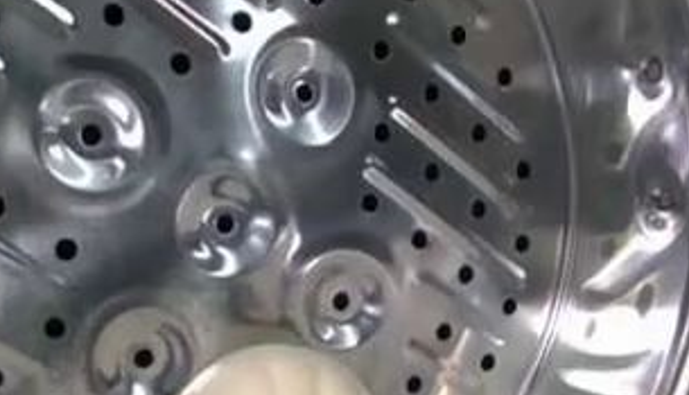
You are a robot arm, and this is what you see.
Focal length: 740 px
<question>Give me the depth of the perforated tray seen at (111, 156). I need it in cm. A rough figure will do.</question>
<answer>23 cm</answer>
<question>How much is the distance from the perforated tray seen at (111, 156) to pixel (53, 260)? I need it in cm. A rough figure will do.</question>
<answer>4 cm</answer>
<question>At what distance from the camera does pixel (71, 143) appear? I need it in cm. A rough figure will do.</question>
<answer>22 cm</answer>
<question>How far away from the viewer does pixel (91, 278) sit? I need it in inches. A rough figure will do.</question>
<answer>9 in</answer>
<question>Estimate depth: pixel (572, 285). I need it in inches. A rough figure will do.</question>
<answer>12 in</answer>
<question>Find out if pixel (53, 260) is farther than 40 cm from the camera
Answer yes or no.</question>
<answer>No</answer>
